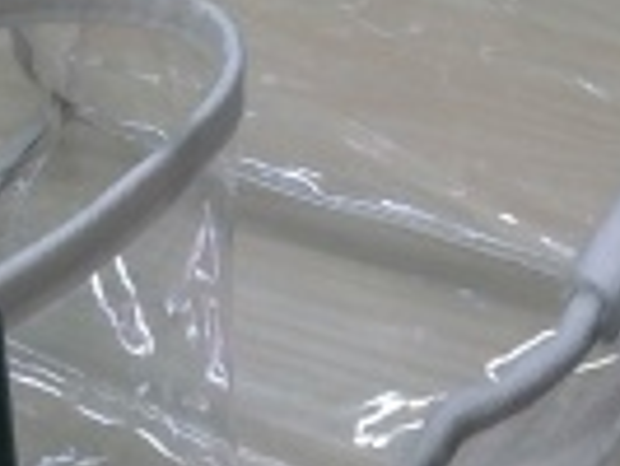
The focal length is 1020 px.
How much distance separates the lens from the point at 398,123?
1.211ft

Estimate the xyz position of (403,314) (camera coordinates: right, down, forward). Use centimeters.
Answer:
(2.9, 2.5, 31.1)

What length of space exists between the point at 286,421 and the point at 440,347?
0.05 meters

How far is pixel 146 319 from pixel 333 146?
95 mm

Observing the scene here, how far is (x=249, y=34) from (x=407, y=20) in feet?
0.21

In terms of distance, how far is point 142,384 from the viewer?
0.30m

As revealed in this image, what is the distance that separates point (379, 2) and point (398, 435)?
0.664 feet

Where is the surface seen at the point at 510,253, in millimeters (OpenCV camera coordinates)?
(65, 7, 325)

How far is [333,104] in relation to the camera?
377 millimetres

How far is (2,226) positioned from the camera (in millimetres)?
341

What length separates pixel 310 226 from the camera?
0.34 m

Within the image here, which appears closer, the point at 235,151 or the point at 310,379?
the point at 310,379

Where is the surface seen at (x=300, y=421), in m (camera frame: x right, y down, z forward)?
(-0.002, 0.054, 0.288)

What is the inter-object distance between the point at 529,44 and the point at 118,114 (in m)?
0.16

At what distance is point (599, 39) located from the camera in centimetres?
39.7

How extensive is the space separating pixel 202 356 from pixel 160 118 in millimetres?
108

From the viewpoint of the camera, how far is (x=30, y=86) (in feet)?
1.29

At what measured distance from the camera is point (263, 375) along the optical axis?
299mm

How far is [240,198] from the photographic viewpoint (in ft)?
1.14
